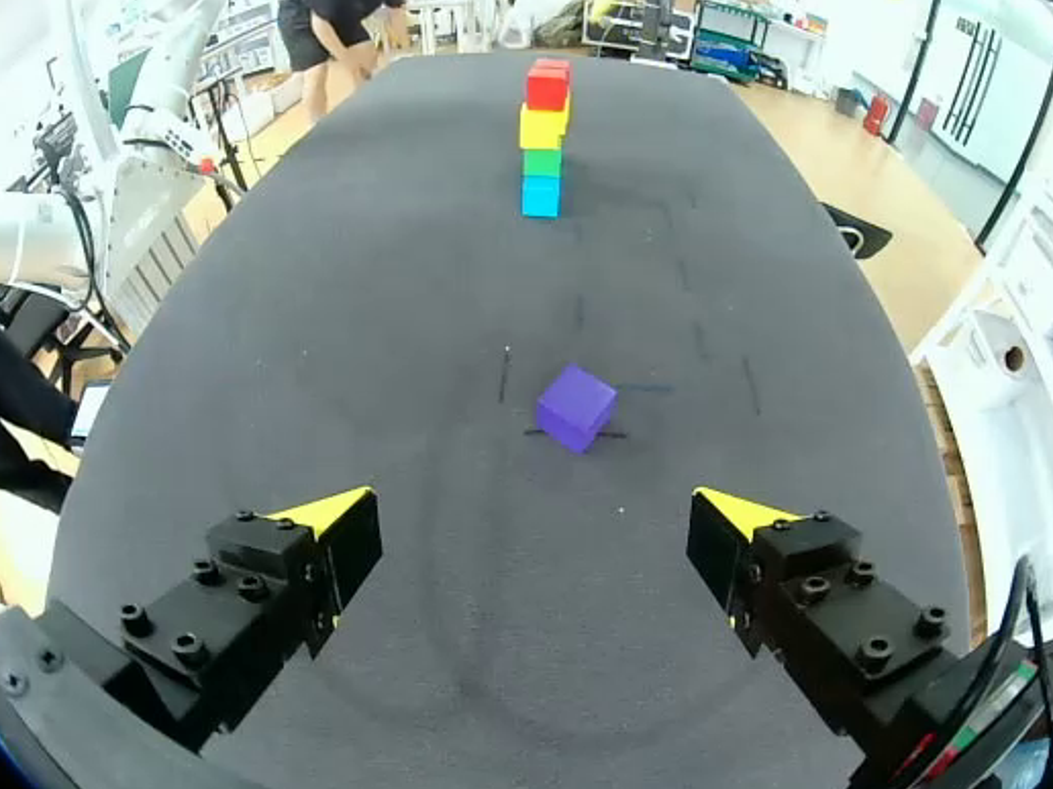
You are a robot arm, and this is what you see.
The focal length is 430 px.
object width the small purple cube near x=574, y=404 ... 33 mm.
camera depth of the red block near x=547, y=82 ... 288 mm.
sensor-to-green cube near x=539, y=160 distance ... 327 mm.
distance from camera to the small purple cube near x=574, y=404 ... 213 mm.
